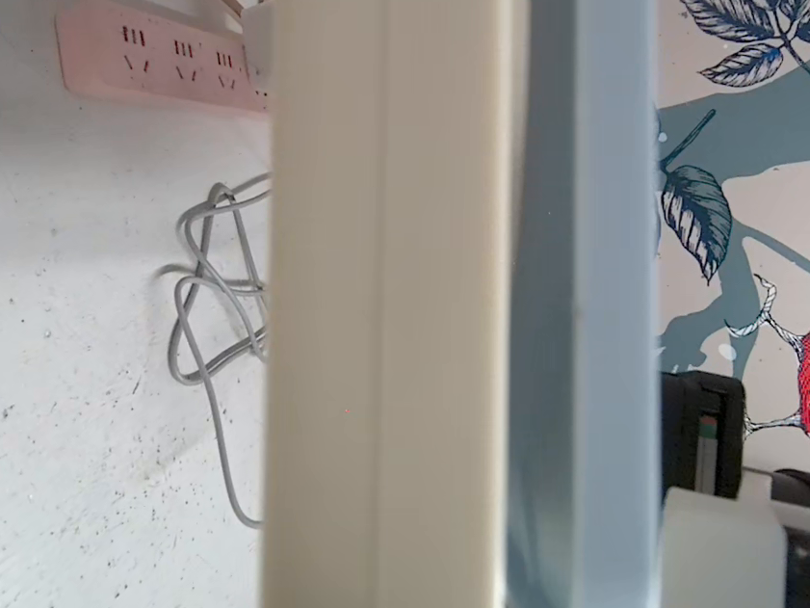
> Would the pink power strip make it through a 0.09 m-wide passage?
Yes.
> What is the depth value of the pink power strip? Round it.
0.36 m.
